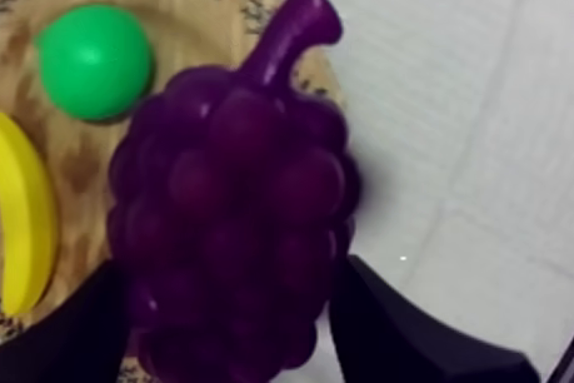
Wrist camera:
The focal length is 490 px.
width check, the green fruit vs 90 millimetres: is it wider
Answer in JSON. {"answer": false}
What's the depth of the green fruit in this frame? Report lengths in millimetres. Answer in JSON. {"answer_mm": 262}
